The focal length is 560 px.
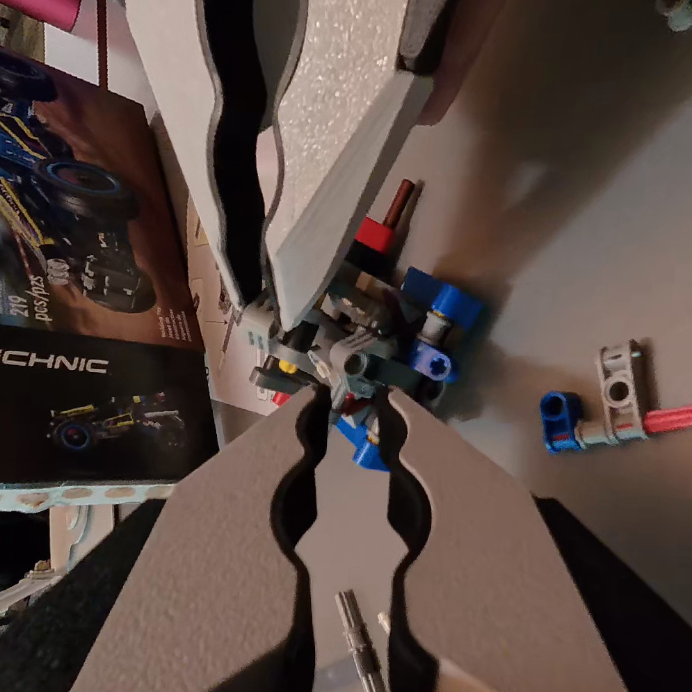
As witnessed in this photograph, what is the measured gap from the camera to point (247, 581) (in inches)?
2.96

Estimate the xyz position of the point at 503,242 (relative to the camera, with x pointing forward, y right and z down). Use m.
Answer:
(0.170, 0.046, -0.027)

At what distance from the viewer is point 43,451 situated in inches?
8.80

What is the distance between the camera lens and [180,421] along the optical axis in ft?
0.883

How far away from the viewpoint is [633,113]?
0.484ft

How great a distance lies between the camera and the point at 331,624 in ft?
0.662

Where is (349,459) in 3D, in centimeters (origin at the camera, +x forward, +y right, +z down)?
(20.7, 0.2, 4.5)

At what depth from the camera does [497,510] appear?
9.0cm

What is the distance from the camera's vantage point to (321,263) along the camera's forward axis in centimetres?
13.2

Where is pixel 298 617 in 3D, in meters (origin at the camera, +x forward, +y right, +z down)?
(0.069, -0.006, 0.037)

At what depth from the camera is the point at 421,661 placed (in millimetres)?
64

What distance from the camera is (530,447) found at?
0.151 metres
